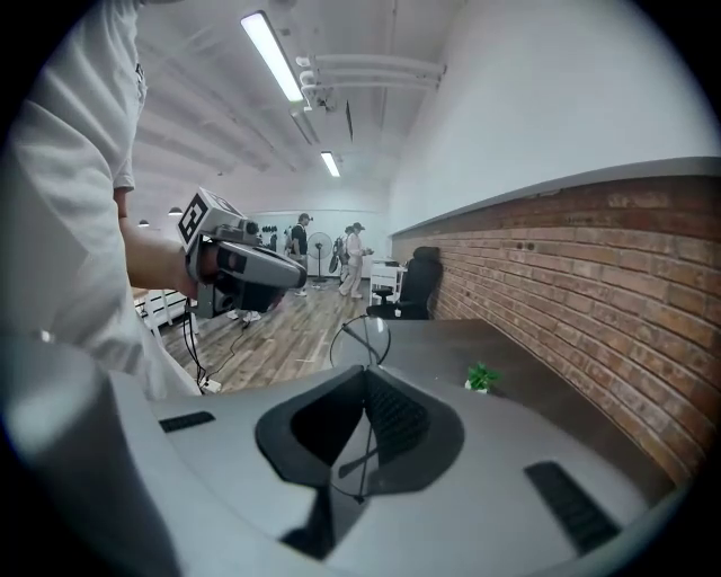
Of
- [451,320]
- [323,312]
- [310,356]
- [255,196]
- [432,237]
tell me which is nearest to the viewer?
[451,320]

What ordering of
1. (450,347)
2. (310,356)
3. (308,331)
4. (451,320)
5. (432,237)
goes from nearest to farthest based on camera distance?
1. (450,347)
2. (451,320)
3. (310,356)
4. (432,237)
5. (308,331)

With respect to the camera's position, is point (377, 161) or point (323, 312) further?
point (377, 161)

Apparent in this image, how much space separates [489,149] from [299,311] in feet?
10.373

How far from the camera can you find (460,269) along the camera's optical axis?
1.271 m

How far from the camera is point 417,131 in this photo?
1.879 m

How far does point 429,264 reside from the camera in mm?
1719

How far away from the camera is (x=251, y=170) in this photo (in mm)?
4598

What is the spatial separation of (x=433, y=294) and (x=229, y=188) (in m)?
6.979

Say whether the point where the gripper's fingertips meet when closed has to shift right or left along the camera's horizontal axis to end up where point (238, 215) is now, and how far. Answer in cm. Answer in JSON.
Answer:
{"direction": "left", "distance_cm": 17.5}

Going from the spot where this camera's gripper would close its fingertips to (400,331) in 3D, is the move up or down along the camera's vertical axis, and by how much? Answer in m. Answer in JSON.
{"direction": "down", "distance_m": 0.179}

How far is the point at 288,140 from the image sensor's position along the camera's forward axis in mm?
3145

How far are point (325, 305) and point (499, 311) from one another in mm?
2925

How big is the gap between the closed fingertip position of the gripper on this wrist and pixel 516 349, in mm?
871

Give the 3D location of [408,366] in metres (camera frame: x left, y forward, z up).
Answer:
(-0.145, 0.532, -0.285)

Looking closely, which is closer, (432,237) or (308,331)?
(432,237)

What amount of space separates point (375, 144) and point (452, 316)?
11.726ft

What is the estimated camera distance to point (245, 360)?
4.811ft

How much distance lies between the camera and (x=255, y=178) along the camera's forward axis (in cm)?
469.6

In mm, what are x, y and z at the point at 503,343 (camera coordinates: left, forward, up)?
(-648, 649, -286)

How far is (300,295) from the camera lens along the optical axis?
3.818 m

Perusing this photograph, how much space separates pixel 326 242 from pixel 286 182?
245.9cm

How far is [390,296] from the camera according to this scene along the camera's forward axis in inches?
90.36

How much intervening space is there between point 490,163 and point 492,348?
2.979 feet

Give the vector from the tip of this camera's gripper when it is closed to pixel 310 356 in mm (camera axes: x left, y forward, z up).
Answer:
(581, 1571, -736)

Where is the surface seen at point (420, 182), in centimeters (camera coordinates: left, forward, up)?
(-68.0, 186.7, 124.4)

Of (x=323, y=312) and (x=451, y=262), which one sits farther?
(x=323, y=312)
